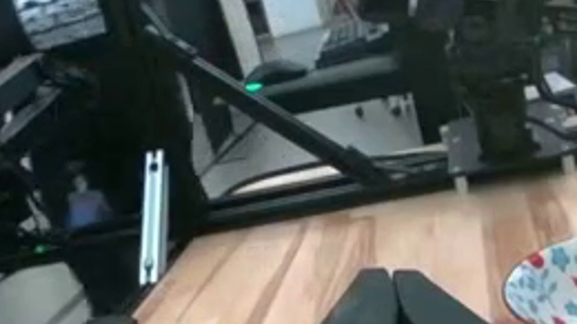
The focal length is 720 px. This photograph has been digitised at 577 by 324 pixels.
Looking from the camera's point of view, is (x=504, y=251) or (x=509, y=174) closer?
(x=504, y=251)

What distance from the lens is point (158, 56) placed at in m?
0.786

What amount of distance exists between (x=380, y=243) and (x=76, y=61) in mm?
434

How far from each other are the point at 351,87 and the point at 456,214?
0.638 meters

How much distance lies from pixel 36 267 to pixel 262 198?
11.67 inches

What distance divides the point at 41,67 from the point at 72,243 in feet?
0.703

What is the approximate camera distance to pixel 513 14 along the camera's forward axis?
53.6 cm

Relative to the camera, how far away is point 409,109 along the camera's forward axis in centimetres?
124.4

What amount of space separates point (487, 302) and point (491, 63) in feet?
0.901

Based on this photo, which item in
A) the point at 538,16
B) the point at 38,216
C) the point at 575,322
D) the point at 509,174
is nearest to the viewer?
the point at 575,322

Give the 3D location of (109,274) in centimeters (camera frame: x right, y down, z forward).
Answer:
(-21.2, 13.4, 87.1)

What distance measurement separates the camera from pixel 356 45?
139.2 centimetres

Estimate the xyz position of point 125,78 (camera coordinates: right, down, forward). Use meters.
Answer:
(-0.176, -0.090, 0.794)

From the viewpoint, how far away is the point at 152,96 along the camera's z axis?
0.788 meters

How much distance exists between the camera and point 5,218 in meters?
0.893

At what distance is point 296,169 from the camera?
0.913m

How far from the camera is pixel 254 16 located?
4372mm

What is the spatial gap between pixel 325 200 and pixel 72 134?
1.068 ft

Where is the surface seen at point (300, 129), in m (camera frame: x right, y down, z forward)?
(0.014, -0.034, 0.781)

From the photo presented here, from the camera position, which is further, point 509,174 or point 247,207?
point 247,207

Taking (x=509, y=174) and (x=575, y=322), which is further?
(x=509, y=174)

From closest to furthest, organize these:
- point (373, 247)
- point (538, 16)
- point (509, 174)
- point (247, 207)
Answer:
point (538, 16), point (373, 247), point (509, 174), point (247, 207)

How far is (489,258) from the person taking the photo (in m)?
0.574
